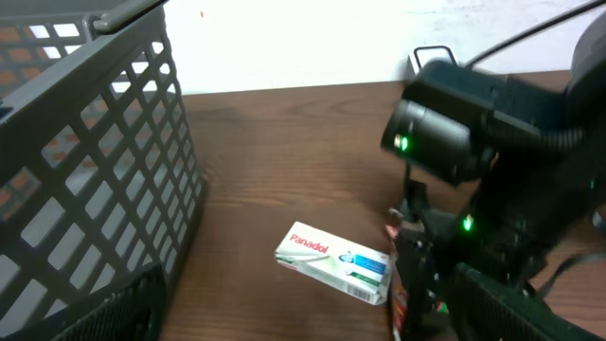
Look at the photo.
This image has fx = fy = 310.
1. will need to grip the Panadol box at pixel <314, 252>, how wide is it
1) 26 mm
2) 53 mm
2
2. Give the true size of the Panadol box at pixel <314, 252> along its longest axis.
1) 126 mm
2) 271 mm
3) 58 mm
1
